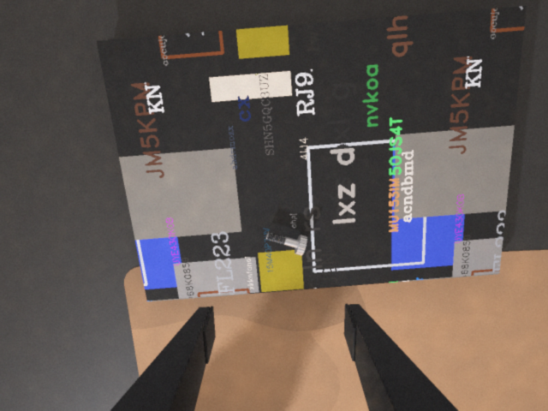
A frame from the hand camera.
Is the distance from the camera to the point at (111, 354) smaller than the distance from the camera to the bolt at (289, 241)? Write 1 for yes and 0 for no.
0
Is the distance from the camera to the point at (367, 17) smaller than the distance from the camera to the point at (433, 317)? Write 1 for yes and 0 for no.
1
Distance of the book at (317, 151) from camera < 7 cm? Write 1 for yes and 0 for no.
0
